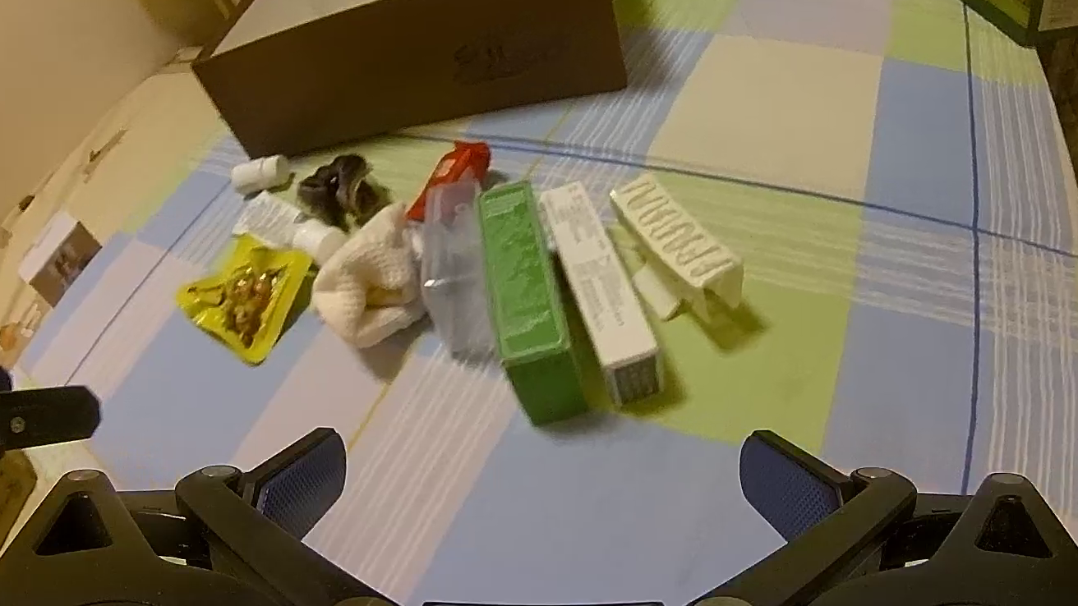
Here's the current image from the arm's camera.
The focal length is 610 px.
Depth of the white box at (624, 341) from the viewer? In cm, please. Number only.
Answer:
27.1
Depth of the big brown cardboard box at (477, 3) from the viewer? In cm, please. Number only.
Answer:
39.6
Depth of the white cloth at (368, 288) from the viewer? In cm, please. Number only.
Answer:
33.8
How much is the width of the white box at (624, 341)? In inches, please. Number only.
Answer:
1.1
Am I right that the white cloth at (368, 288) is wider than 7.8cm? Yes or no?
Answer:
no
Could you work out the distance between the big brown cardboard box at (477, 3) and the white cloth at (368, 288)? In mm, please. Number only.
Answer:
215
